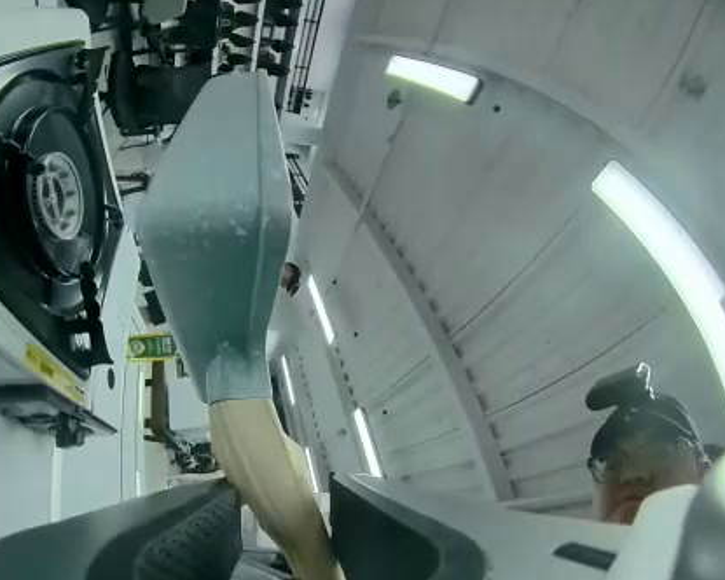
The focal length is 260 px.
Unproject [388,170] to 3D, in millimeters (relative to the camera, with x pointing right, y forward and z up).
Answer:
(346, 3189, 1416)

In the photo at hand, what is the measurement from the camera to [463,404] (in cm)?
204.0

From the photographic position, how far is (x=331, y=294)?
173.21 inches

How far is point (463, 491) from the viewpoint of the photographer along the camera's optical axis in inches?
79.55

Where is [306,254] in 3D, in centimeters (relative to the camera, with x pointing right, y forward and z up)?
(-101.2, 490.3, 68.8)

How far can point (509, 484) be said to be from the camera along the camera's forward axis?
1.690 metres

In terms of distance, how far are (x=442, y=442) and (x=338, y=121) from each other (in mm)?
4327

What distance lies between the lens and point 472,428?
6.293ft

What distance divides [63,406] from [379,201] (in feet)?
11.514

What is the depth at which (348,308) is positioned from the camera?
395.7 centimetres

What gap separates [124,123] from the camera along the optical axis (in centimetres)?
131.7

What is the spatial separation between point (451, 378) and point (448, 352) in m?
0.251

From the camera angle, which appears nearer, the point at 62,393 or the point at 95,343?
the point at 62,393

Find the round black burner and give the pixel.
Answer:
(49, 193)

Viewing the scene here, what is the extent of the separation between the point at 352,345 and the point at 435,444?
1869 millimetres

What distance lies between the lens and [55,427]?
104 mm

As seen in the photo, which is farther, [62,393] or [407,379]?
[407,379]

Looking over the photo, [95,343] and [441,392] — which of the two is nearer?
[95,343]
